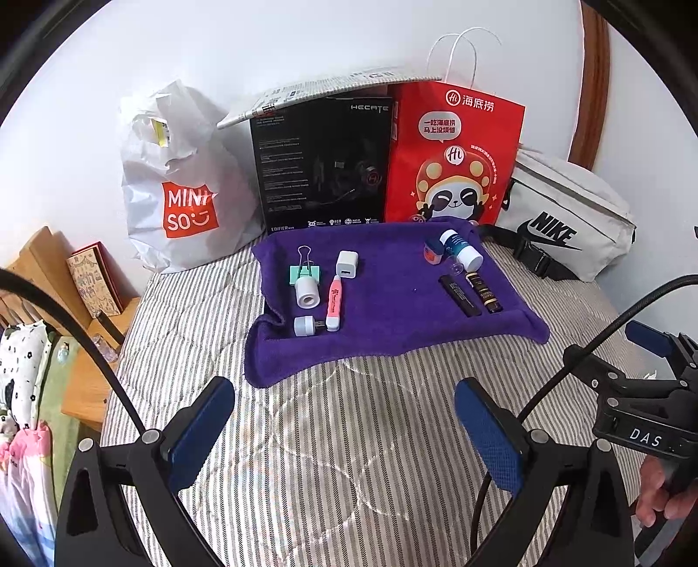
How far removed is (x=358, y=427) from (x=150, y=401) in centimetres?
25.2

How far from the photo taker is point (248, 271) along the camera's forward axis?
0.399 meters

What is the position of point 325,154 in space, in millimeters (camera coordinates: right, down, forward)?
(-29, -223, 359)

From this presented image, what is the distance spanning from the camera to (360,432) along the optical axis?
0.790ft

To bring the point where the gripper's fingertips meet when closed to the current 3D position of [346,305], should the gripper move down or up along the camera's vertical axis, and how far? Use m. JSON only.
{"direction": "up", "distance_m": 0.030}

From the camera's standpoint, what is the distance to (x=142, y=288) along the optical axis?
0.597m

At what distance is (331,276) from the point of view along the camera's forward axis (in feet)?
1.250

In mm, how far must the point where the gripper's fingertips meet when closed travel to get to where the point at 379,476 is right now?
153

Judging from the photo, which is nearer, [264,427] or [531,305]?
[264,427]

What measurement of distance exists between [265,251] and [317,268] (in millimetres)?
86

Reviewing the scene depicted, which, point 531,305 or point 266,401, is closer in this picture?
point 266,401

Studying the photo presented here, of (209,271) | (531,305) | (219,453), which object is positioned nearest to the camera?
(219,453)

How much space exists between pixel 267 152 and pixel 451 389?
1.318 feet

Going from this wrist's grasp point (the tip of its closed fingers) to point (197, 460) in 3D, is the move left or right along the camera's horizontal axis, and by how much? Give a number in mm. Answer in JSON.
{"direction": "left", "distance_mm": 50}

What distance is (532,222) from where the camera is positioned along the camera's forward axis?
0.402 meters

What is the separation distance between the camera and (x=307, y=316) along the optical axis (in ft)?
0.998

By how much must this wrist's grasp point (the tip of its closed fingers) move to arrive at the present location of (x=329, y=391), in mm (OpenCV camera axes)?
(-16, 59, 142)

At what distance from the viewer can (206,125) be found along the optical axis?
26.0 centimetres

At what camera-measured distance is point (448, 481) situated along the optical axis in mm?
200

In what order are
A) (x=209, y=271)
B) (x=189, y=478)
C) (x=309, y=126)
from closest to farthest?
(x=189, y=478), (x=309, y=126), (x=209, y=271)

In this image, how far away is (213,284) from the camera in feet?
1.252

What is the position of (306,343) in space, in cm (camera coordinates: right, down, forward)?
(-3.9, 4.2, 27.1)

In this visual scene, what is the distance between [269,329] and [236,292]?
12.7cm

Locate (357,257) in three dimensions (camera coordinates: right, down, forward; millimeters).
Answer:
(19, -65, 378)

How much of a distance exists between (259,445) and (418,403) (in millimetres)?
169

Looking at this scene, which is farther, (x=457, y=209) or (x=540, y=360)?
(x=457, y=209)

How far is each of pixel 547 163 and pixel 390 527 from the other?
582 mm
